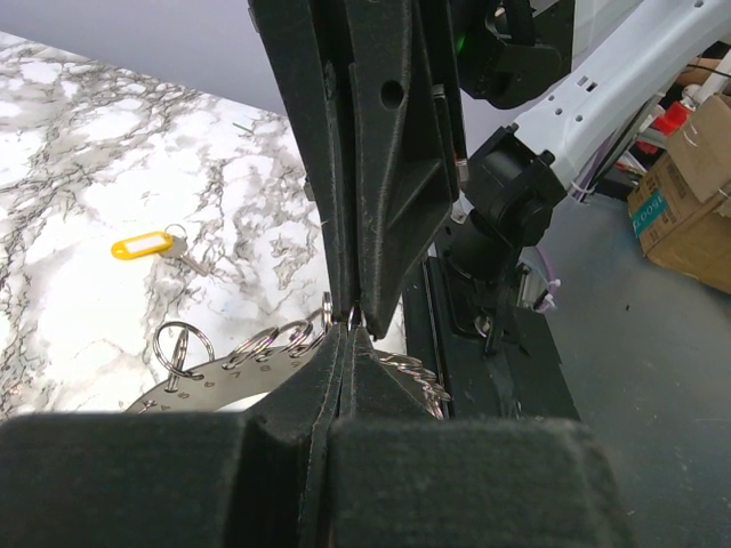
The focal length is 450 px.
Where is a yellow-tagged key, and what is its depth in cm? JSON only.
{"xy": [133, 248], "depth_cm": 36.7}
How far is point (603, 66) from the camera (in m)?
0.36
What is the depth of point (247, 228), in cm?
43.3
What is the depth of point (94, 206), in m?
0.39
